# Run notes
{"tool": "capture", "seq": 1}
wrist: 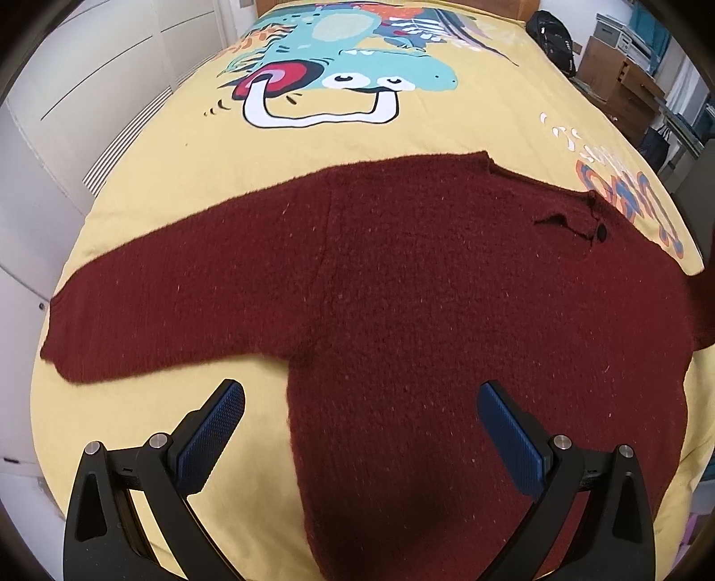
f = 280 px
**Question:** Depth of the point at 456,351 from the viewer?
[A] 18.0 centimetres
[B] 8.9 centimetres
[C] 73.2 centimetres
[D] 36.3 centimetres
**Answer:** A

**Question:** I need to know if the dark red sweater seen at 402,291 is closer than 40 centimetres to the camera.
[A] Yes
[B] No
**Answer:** A

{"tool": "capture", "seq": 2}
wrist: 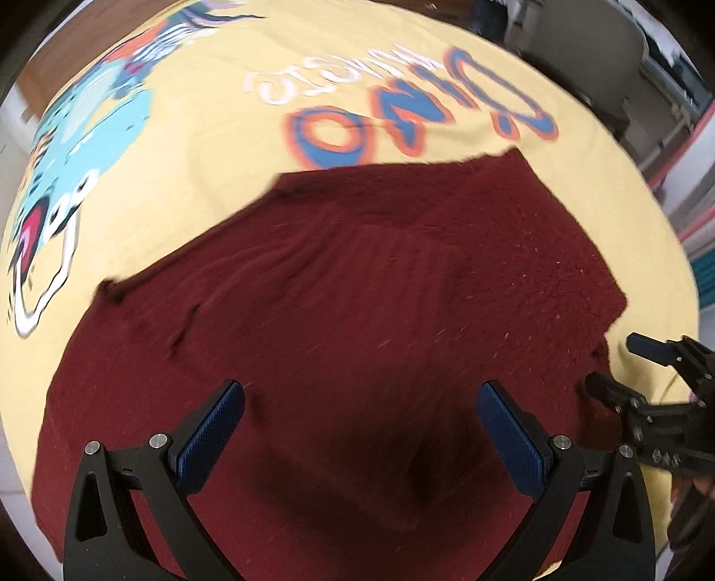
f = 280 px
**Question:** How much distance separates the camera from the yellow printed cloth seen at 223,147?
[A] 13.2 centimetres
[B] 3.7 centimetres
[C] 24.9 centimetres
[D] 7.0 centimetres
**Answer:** C

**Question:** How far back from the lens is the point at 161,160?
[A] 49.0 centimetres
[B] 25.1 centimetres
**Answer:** B

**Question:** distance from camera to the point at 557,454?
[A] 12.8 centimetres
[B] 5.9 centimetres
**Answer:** B

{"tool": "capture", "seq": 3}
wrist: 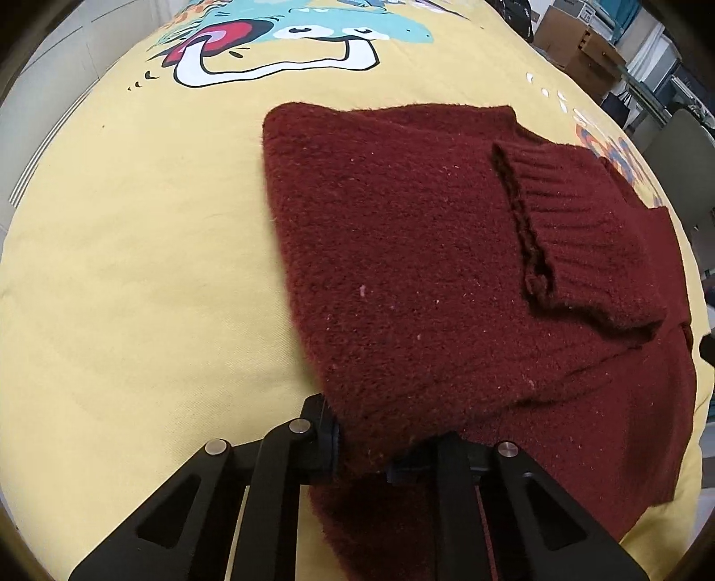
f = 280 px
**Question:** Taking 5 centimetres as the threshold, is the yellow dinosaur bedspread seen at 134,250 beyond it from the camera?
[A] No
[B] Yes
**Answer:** B

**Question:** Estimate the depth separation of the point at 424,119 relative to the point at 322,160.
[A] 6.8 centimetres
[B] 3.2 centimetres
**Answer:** B

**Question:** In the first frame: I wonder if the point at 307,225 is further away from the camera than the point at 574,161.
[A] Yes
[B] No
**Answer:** B

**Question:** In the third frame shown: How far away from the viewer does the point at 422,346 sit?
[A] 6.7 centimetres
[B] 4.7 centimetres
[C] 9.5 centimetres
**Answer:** C

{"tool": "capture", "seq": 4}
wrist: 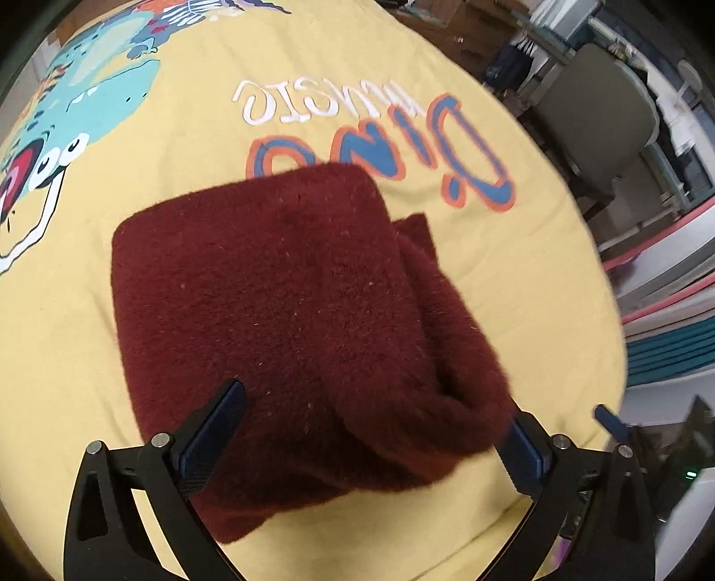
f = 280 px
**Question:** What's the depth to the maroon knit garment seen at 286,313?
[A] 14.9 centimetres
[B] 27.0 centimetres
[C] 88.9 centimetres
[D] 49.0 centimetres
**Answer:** A

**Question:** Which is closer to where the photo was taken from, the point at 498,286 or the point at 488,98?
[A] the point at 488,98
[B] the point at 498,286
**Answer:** B

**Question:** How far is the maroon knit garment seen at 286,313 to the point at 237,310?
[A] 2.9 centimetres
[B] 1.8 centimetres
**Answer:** A

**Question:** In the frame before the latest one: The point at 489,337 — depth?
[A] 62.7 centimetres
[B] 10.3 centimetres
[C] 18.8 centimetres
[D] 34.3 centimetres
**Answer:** B

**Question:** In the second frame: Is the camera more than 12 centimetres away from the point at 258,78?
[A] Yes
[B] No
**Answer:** A

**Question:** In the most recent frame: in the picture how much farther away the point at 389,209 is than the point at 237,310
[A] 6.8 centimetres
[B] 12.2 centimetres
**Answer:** B

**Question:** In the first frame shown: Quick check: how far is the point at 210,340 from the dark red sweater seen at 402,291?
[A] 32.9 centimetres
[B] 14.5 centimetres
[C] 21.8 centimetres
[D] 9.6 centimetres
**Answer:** B

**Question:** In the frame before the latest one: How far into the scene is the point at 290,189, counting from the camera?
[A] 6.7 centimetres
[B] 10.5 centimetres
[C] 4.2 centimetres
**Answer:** B

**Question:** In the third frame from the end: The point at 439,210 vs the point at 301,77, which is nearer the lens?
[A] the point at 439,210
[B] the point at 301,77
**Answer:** A

